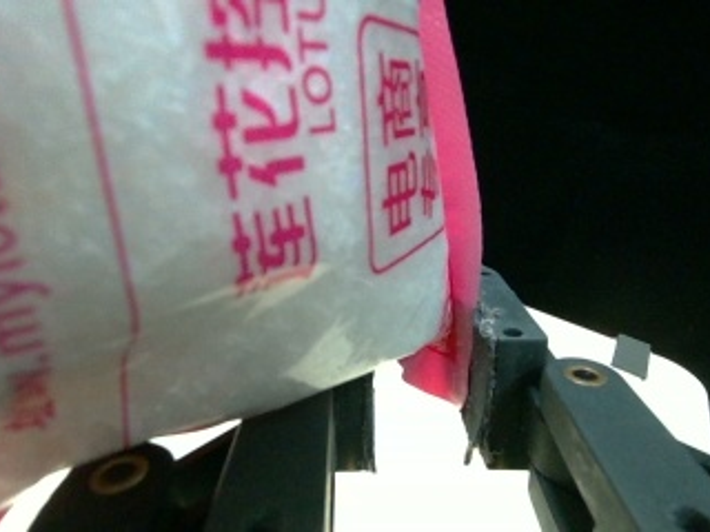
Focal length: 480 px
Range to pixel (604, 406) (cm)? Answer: About 6.5 cm
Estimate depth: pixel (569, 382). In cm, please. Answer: About 7.0 cm
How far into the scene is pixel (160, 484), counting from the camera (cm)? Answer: About 5.6 cm
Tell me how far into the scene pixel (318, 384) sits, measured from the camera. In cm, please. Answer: About 6.5 cm
